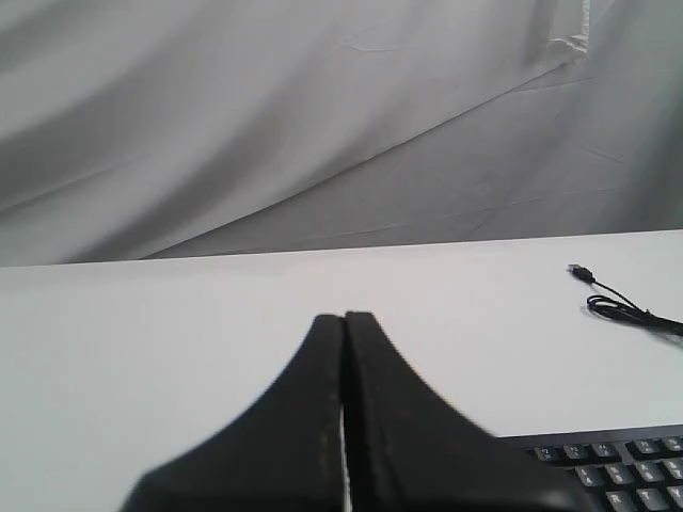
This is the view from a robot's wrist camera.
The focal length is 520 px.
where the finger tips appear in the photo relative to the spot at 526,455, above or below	Above
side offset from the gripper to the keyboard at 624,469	Right by 118 mm
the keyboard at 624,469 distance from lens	222 mm
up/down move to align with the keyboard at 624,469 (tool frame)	Down by 99 mm
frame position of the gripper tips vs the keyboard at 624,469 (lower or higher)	Higher
